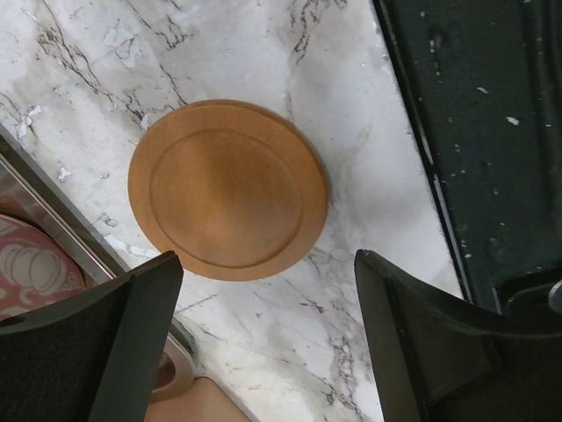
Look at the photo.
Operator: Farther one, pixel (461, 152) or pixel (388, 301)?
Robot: pixel (461, 152)
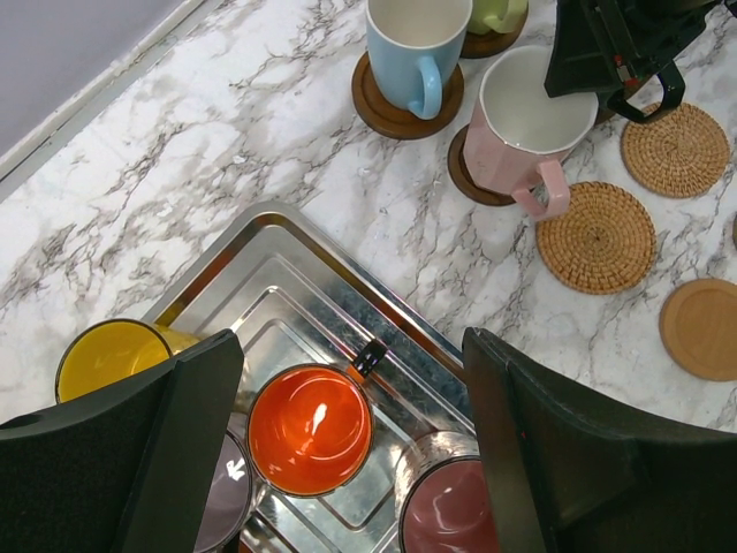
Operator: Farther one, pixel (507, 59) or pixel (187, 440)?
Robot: pixel (507, 59)
